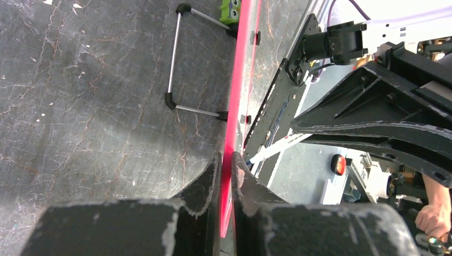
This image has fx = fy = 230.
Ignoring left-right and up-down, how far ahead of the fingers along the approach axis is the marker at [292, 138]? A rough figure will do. ~2 in
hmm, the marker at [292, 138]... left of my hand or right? right
